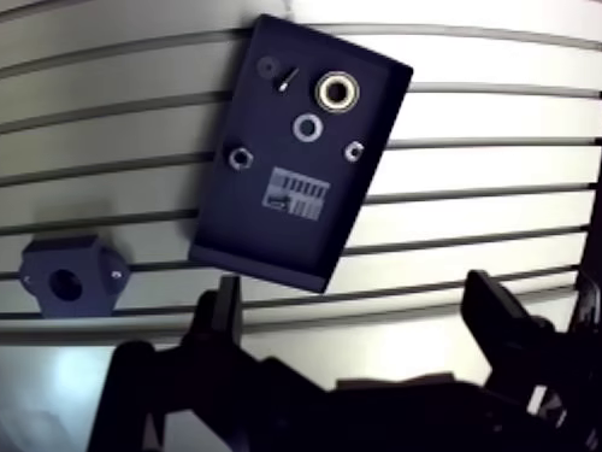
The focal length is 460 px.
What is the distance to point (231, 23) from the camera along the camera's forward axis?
336 mm

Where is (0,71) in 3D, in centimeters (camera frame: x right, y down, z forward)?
(-26.5, -13.9, 33.1)

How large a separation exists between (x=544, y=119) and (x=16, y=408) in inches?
26.75

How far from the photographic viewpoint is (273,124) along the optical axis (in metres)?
0.369

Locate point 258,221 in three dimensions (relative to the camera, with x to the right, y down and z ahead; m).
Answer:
(-0.037, -0.004, 0.401)

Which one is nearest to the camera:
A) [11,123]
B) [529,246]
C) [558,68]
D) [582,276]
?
[11,123]

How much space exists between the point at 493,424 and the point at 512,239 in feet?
1.351

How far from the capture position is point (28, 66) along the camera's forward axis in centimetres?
33.4

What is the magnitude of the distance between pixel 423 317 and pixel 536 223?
0.156 m

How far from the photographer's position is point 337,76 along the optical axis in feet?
1.138

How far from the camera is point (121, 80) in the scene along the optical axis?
34.4 centimetres

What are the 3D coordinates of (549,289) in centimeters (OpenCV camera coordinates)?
(29.1, 7.3, 47.9)

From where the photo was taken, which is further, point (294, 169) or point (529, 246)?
point (529, 246)

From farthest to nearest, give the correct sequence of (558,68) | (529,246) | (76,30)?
1. (529,246)
2. (558,68)
3. (76,30)

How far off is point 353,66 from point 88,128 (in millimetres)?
227

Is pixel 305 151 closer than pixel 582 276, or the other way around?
pixel 305 151

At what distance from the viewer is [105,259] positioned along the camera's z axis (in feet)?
1.306

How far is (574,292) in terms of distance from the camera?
0.477m

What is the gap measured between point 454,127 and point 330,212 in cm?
13.6

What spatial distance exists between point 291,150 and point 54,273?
24.7 centimetres

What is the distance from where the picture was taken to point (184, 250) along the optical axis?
41.3 cm

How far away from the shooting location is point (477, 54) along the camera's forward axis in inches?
14.32

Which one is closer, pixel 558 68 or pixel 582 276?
pixel 558 68
